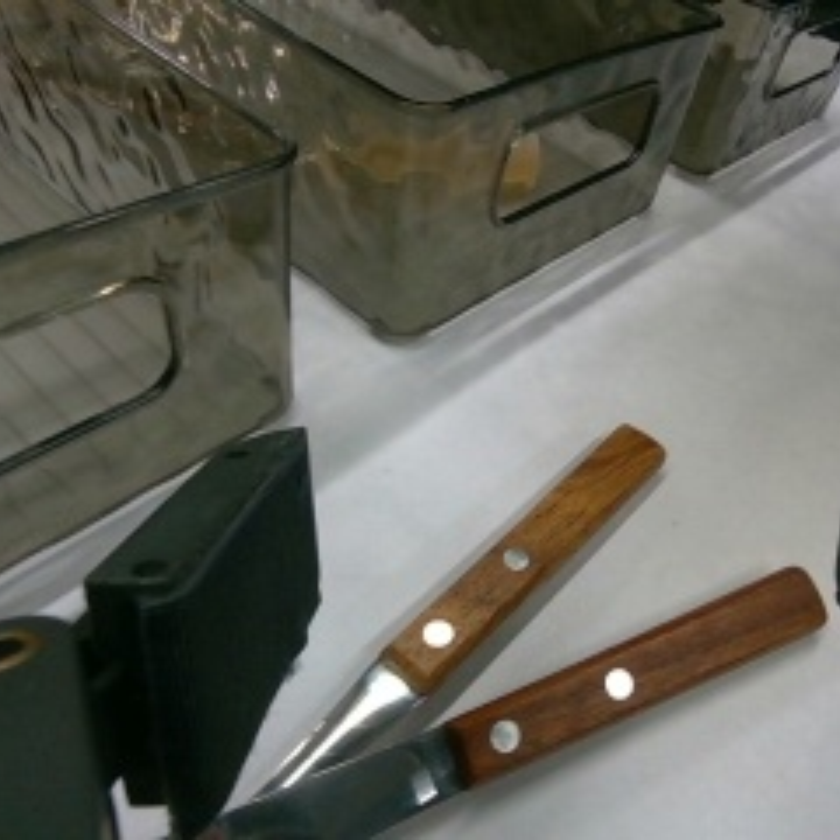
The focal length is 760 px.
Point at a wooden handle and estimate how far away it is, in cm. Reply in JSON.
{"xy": [768, 614], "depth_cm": 17.9}
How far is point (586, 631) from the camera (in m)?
0.179
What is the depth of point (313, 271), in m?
0.240
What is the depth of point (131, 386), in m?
0.200
